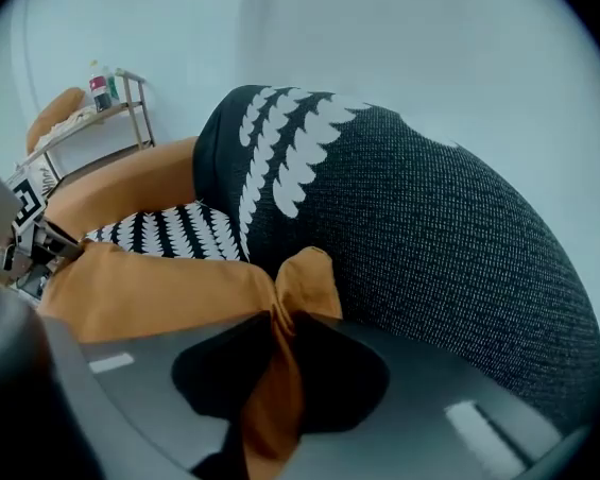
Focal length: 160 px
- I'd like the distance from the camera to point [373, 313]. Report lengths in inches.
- 3.7 in
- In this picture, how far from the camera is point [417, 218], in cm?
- 7.4 cm
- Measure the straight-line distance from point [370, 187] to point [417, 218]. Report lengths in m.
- 0.033 m
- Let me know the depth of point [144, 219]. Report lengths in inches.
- 11.5 in
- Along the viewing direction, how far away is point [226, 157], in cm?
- 25.6 cm
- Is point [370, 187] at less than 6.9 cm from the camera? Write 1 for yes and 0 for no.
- 0
